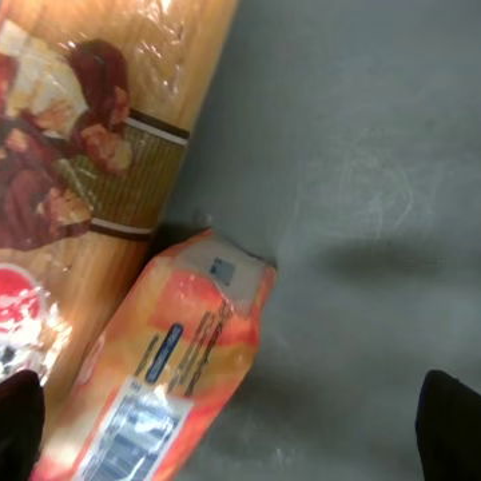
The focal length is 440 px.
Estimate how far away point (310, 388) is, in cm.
14.0
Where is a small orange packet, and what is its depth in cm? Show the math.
Pixel: (170, 360)
Opposite edges: (100, 338), (217, 414)
Apparent size = sqrt((217 - 100)**2 + (414 - 338)**2) = 140 px
Physical size ~ 3.3 cm
Depth = focal length * physical size / apparent size = 440 * 3.3 / 140 = 10.4 cm
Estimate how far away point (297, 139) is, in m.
0.13
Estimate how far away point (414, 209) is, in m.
0.12
